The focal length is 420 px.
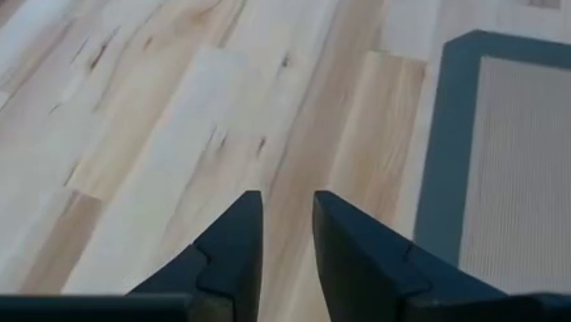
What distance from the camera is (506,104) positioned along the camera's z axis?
304 millimetres

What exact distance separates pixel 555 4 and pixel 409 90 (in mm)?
151

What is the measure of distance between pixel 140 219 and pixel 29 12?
25.6 cm

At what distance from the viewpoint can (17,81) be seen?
0.335 m

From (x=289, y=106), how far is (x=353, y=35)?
8.6cm

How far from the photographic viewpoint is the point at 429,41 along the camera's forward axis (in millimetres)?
335

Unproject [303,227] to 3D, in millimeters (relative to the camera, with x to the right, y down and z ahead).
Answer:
(11, 41, 267)

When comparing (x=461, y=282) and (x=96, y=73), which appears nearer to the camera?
(x=461, y=282)

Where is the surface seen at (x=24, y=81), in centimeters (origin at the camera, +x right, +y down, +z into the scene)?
(-22.0, -6.6, 33.5)

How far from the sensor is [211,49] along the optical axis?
1.123 ft

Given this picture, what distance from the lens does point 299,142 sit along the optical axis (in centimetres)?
29.6

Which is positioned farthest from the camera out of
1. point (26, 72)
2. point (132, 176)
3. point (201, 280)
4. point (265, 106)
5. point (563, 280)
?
point (26, 72)

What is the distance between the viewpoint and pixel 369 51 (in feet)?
1.093

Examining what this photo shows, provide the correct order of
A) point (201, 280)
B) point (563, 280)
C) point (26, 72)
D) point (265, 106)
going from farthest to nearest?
point (26, 72), point (265, 106), point (563, 280), point (201, 280)

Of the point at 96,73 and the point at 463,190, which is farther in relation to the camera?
the point at 96,73

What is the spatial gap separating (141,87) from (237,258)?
0.288 m

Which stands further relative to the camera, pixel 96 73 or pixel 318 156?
pixel 96 73

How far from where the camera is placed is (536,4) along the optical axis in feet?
1.145

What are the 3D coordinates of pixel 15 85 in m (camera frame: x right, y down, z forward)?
(-0.227, -0.063, 0.333)

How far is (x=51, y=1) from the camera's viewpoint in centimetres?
38.3

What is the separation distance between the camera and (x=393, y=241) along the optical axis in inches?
3.12

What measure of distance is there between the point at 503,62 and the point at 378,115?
106 millimetres
